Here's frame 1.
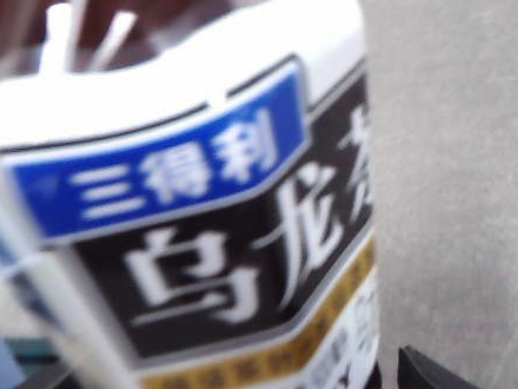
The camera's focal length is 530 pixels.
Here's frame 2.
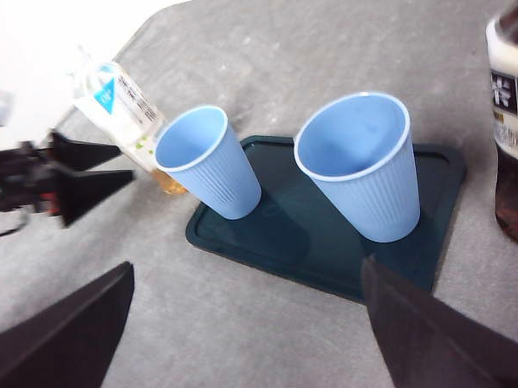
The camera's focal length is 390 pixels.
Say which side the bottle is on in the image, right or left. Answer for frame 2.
left
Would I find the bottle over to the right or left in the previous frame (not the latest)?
left
